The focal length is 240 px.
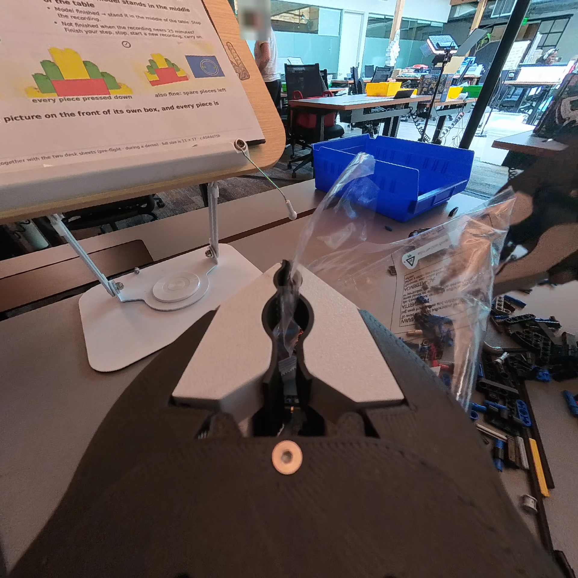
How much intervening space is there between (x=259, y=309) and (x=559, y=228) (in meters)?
0.257

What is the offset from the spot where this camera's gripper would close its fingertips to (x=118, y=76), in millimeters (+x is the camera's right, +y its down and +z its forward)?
(-146, -166, 56)

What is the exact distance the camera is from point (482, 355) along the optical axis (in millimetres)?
258

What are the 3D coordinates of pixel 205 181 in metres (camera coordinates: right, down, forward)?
(-0.083, -0.107, 0.241)

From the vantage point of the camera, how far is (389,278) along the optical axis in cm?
17.6

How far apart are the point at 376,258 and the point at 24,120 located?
0.292 metres

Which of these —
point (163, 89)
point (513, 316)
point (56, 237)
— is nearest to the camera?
point (163, 89)

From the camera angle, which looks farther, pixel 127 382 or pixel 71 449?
pixel 127 382

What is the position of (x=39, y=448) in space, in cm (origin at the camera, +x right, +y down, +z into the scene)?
(-20.5, 13.1, 19.9)

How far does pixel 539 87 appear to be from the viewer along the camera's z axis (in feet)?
13.517

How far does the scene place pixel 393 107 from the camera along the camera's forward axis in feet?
7.707

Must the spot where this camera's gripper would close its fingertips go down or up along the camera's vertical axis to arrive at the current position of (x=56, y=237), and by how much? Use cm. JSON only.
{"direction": "up", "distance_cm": 32.0}

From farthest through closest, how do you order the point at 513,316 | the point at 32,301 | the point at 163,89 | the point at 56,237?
1. the point at 56,237
2. the point at 32,301
3. the point at 513,316
4. the point at 163,89

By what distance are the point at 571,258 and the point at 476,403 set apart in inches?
5.56

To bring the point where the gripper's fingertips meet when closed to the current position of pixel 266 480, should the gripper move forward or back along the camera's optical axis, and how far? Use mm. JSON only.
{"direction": "back", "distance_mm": 106}

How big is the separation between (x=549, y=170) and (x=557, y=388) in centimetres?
20.1

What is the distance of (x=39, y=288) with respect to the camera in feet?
1.148

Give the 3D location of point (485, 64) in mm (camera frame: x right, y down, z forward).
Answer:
(3503, -3996, 4318)

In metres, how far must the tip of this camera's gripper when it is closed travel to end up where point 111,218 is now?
1.448

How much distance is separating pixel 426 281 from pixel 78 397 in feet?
1.039

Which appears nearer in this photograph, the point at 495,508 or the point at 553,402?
the point at 495,508

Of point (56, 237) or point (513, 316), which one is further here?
point (56, 237)

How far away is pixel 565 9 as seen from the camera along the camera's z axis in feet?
14.870

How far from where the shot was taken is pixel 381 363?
7.3 cm

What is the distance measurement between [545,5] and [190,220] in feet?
27.915

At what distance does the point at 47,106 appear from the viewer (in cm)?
18.3

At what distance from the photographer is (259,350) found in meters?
0.078
